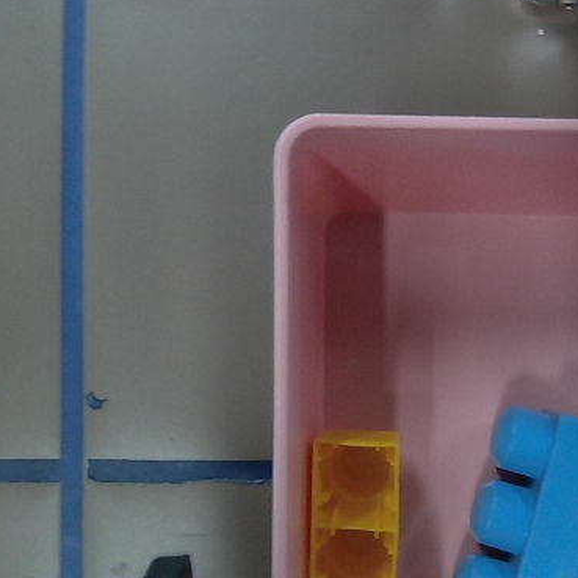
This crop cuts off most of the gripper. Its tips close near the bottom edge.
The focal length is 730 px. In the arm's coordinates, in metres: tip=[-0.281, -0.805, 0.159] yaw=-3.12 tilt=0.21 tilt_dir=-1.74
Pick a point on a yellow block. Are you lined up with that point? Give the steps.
Yellow block: pixel (354, 462)
Where the gripper would land: (389, 487)
Error right in the picture: about -0.013 m
Error up in the picture: about 0.009 m
Picture right, in the arm's axes = (cos(yaw), sin(yaw)) = (cos(-3.12), sin(-3.12)) = (-1.000, -0.022)
Picture up, in the arm's axes = (-sin(yaw), cos(yaw)) = (0.022, -1.000)
Move = error right * picture right + error up * picture up = -0.013 * (-1.000, -0.022) + 0.009 * (0.022, -1.000) = (0.013, -0.009) m
Target = tip + move = (-0.281, -0.805) + (0.013, -0.009) = (-0.268, -0.814) m
Length of the move = sqrt(0.013^2 + (-0.009)^2) = 0.016 m
Lined up (within 0.02 m)? 0.016 < 0.02, so yes
